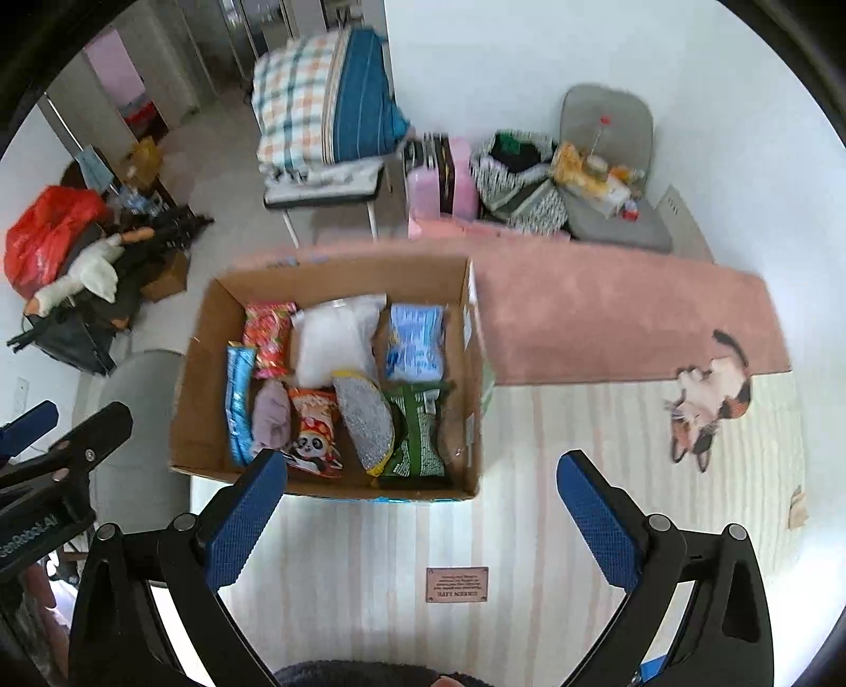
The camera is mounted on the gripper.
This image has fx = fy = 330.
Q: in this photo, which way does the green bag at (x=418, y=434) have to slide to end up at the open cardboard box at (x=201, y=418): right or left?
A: left
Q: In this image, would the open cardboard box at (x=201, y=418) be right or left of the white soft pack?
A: left
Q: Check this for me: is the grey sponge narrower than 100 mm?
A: yes
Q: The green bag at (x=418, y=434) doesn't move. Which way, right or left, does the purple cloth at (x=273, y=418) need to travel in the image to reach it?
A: right
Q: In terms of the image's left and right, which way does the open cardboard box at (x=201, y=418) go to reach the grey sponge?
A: right
